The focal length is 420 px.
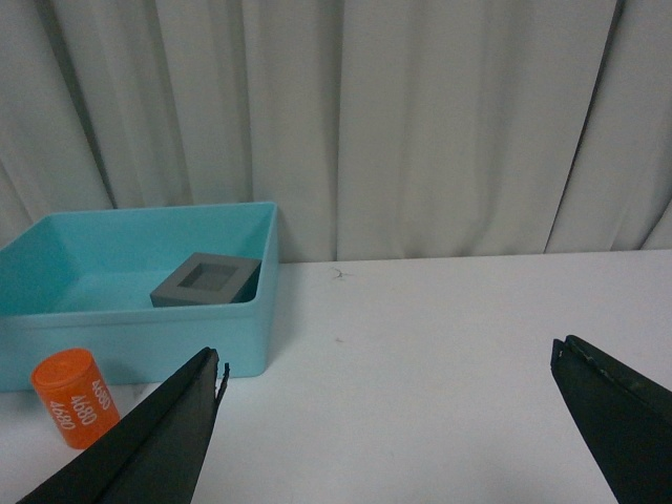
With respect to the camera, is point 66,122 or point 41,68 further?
point 66,122

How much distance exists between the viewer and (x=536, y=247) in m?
0.633

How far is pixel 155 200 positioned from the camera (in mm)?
567

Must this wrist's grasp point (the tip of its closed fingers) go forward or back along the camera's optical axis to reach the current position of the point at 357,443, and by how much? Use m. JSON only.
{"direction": "forward", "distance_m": 0.270}

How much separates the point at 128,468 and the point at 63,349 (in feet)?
1.325

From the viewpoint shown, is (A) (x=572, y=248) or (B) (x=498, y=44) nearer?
(B) (x=498, y=44)

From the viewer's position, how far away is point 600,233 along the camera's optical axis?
0.620 meters

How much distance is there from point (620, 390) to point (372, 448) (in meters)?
0.322

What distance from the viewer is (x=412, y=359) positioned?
458 millimetres

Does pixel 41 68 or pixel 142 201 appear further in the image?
pixel 142 201

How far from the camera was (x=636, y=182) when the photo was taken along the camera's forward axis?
1.860ft

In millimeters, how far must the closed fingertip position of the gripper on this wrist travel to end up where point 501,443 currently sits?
333

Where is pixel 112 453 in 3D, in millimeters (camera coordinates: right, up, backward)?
(-36, -32, -67)

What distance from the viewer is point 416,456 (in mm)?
359

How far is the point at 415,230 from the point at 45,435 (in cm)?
49.3

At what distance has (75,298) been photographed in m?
0.560

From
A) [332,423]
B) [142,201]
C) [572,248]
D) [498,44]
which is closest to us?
[332,423]

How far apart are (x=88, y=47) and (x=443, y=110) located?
0.423 meters

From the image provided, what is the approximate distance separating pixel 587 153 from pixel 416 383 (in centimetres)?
38.0

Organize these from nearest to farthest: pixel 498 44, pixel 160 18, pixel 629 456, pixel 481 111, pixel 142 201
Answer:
pixel 629 456
pixel 160 18
pixel 498 44
pixel 481 111
pixel 142 201

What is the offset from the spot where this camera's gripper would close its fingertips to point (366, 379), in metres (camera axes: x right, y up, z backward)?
(0.023, -0.104, -0.333)

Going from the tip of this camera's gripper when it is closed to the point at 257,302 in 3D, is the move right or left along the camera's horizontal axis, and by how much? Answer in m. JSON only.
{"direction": "left", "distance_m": 0.081}

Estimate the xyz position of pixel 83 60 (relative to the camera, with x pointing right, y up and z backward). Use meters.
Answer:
(-0.295, 0.230, -0.482)

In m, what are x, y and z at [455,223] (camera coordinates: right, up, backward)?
(0.173, 0.050, -0.611)

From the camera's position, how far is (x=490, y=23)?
474 millimetres

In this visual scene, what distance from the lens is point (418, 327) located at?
1.652 feet

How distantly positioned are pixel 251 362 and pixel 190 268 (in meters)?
0.129
